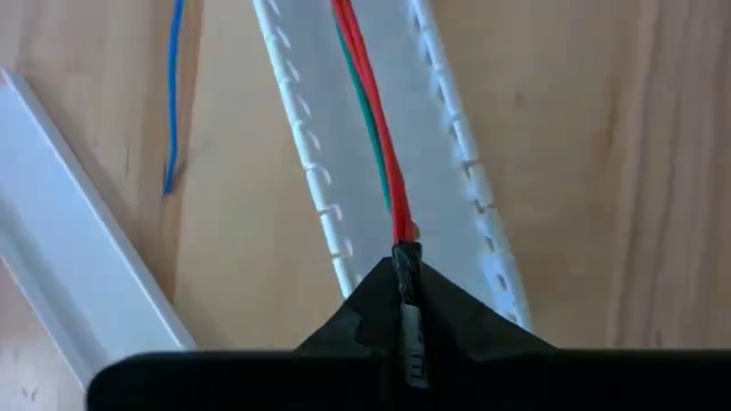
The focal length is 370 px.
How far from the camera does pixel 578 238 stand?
0.547 feet

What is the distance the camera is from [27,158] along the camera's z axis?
0.191 metres

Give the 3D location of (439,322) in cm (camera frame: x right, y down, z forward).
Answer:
(1.3, 2.2, 7.0)

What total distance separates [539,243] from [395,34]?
0.116m

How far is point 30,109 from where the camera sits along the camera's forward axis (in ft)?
0.623

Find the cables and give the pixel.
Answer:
[380,126]

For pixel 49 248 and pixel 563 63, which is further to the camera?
pixel 49 248

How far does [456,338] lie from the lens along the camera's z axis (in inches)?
2.44

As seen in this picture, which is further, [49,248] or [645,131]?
[49,248]

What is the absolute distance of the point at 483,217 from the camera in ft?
0.547

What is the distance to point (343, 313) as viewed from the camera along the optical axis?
0.232 feet

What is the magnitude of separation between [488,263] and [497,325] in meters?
0.106

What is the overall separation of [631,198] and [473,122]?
0.256 feet

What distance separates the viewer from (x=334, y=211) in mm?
169

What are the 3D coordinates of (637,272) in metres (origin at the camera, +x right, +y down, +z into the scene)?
(0.121, 0.029, 0.165)

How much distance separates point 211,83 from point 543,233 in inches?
6.82

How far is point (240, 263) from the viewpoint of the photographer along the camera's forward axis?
0.183m
